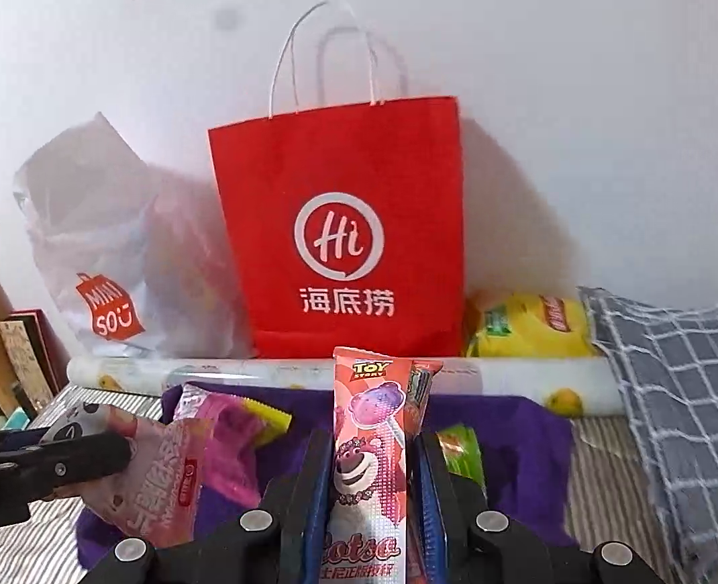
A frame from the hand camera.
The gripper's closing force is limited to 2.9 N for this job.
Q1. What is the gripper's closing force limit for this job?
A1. The closing force limit is 2.9 N.

Q2. How far off is the pink Lotso candy packet at x=366, y=525 from whoever took this picture (inches)?
A2. 3.5

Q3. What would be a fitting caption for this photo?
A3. A gripper holds up a snack packet in front of shopping bags and other wrapped treats.

Q4. For this image, determine the depth of the spot at pixel x=122, y=245. (Unit: inches)
A4. 14.7

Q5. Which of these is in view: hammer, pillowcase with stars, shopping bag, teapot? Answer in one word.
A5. Bag

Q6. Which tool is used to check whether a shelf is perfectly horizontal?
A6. A spirit level

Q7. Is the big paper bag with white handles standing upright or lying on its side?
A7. It is standing upright against the wall.

